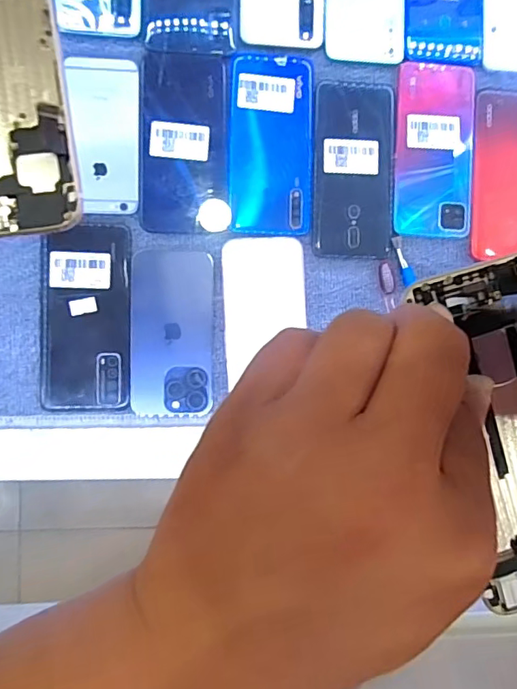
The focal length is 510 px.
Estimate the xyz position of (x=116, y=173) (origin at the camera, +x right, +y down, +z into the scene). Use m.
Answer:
(-0.124, -0.151, 0.458)

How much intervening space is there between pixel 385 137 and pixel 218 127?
152 millimetres

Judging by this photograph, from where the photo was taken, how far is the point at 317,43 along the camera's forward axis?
1.515 ft

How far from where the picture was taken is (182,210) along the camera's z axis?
0.463 metres

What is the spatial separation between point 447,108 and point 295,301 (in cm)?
23.0

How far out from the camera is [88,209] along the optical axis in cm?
45.5

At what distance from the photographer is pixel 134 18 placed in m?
0.455

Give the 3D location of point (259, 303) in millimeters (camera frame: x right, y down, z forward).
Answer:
(1, -38, 466)

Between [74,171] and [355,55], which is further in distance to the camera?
[355,55]

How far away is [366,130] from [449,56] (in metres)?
0.111

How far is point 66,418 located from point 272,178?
28.1 cm

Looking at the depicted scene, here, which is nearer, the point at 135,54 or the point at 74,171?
the point at 74,171

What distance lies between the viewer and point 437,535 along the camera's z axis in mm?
120

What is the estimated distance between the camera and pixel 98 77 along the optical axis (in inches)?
17.80

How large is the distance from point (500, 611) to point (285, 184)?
370 millimetres

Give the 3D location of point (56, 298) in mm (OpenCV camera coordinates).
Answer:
(-174, -40, 455)

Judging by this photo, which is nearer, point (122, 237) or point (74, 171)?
point (74, 171)

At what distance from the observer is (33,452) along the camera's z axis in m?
0.533

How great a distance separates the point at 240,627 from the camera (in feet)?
0.436

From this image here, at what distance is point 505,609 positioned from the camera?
19.9 cm
